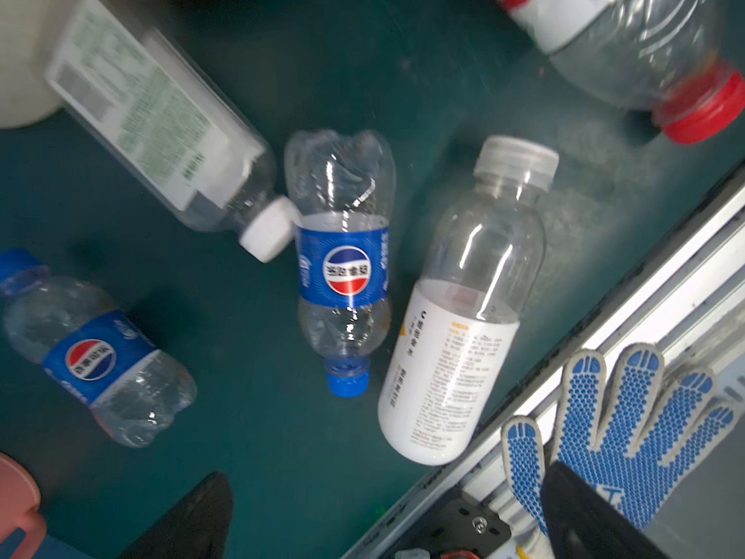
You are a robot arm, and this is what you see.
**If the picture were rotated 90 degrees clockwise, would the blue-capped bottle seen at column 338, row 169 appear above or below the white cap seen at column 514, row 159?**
above

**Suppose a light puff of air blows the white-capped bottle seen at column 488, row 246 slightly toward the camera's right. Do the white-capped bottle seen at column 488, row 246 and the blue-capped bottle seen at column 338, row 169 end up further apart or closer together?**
further apart

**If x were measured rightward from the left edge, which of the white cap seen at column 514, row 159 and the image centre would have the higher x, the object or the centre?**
the object

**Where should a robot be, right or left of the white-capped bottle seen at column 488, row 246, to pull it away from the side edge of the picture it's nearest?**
left

